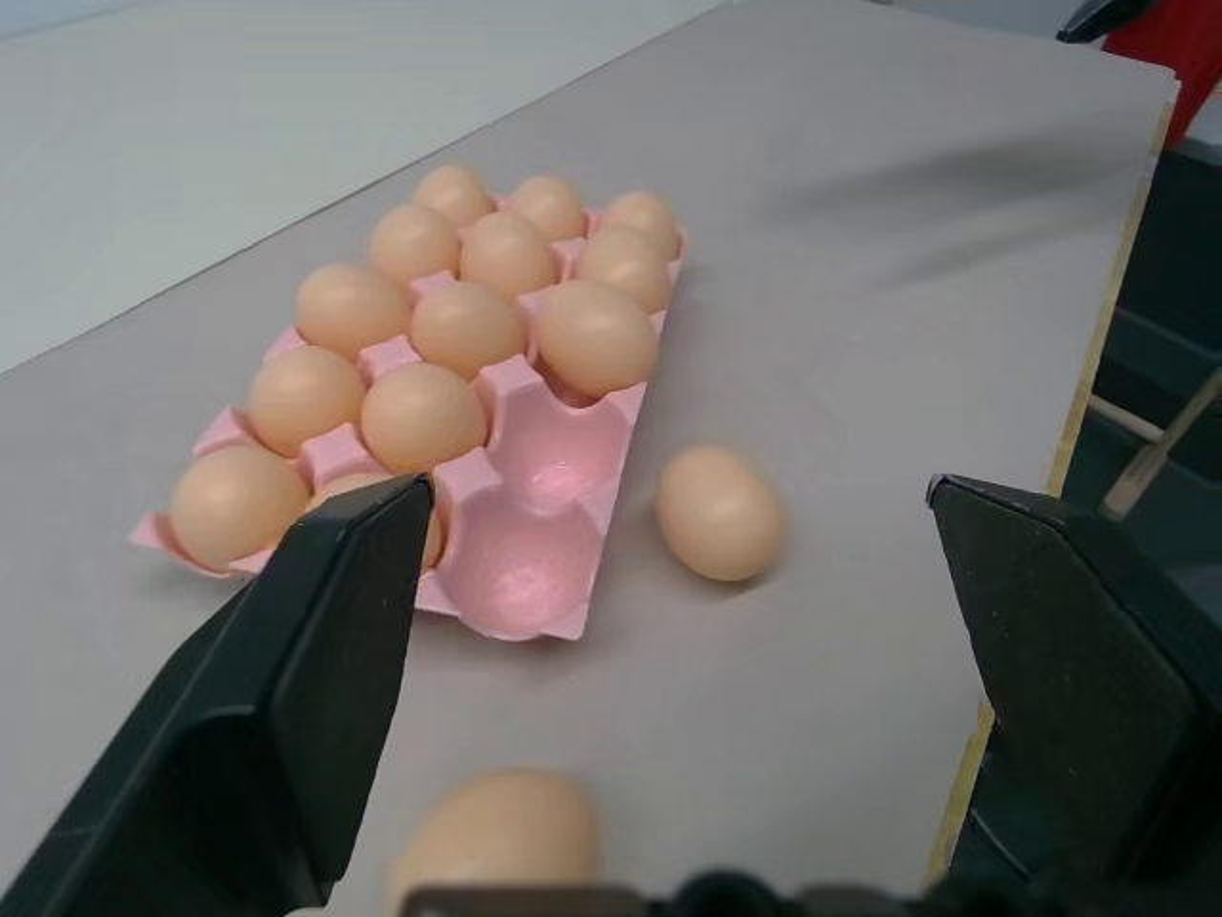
Operator: Can you tell whether the egg at (718, 514) is broader than 4 inches? Write 1 for yes and 0 for no.
Robot: 0
Operator: Looking at this photo, what's the depth of the egg at (718, 514)?
Robot: 8.9 inches
